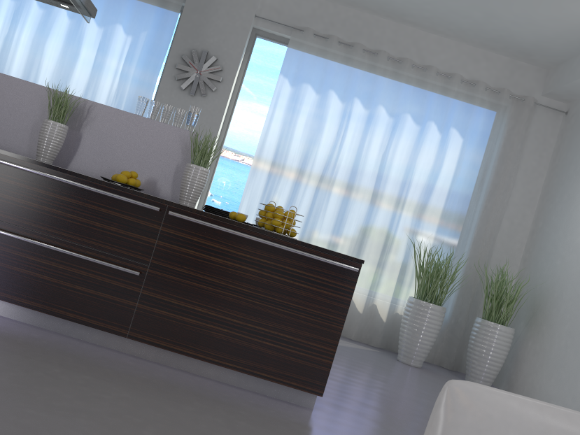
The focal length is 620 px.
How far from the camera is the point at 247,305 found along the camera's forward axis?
330 centimetres

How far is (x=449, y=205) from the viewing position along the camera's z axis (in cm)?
686

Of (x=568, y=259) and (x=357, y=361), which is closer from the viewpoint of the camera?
(x=357, y=361)

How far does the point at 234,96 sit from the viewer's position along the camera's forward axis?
6904 mm

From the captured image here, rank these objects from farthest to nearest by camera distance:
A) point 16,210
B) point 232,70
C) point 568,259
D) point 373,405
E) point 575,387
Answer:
point 232,70 → point 568,259 → point 575,387 → point 373,405 → point 16,210

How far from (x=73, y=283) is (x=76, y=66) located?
4.14m

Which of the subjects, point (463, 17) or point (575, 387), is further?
point (463, 17)

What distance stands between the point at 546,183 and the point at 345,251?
2.35 meters

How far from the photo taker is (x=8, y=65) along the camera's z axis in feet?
21.6

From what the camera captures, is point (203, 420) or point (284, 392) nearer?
point (203, 420)

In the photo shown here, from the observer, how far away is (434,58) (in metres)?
6.96

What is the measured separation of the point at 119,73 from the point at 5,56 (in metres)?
1.26

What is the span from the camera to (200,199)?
6.86m

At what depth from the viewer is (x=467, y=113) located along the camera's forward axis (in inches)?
271

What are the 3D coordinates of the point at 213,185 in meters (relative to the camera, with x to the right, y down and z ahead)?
(-0.86, -0.36, 6.90)

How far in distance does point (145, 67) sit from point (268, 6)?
151 cm

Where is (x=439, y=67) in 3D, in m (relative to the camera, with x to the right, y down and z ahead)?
(1.66, -1.67, 6.97)

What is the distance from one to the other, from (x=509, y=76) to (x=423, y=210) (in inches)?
70.8

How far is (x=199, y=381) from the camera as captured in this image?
10.5 ft

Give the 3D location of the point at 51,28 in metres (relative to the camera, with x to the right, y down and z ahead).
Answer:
(-2.60, -2.06, 6.64)

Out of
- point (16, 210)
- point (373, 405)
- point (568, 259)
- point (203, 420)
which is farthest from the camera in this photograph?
point (568, 259)

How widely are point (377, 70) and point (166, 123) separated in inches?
142

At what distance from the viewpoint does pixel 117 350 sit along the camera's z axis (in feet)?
10.8
